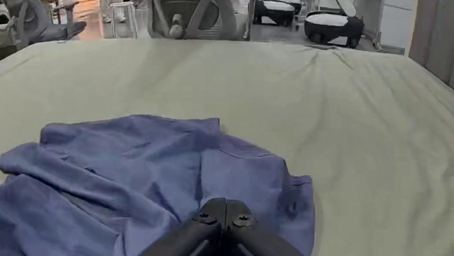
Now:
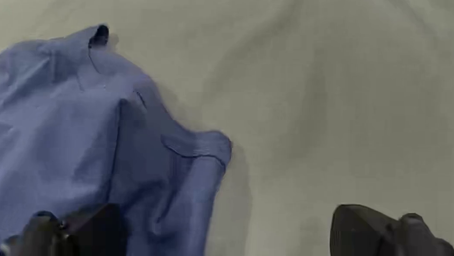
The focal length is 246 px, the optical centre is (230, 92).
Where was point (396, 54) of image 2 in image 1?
[375, 145]
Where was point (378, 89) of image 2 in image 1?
[367, 161]
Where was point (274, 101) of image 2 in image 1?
[324, 166]
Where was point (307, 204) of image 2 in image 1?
[344, 200]
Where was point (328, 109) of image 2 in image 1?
[346, 169]
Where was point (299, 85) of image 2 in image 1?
[333, 159]
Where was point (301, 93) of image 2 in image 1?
[334, 162]
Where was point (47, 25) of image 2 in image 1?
[151, 103]
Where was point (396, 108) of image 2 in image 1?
[375, 168]
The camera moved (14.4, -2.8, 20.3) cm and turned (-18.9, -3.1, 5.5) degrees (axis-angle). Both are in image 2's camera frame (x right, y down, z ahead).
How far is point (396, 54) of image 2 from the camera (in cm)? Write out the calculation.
In image 1: (375, 145)
Lens distortion: too large to triangulate
Depth ≈ 18.9 cm
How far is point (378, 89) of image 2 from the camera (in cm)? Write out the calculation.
In image 1: (367, 161)
Lens distortion: too large to triangulate
Depth ≈ 16.4 cm
